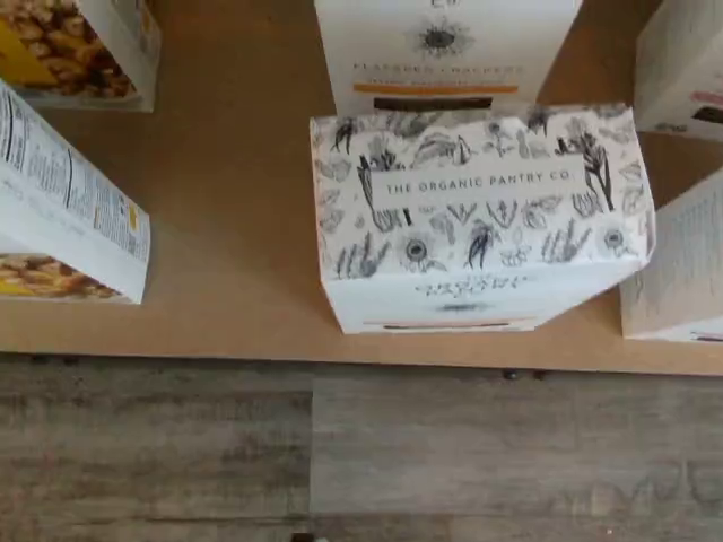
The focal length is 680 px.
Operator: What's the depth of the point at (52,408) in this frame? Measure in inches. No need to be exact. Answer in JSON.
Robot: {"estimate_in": 19}
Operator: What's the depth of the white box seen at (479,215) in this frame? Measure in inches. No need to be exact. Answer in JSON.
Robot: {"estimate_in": 10}
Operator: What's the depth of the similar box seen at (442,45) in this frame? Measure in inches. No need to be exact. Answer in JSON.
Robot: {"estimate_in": 13}
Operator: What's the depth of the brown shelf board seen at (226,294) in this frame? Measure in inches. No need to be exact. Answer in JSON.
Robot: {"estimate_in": 17}
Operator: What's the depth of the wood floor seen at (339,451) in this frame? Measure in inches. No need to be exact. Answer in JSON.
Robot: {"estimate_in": 19}
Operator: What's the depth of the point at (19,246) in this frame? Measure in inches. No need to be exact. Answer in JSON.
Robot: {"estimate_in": 11}
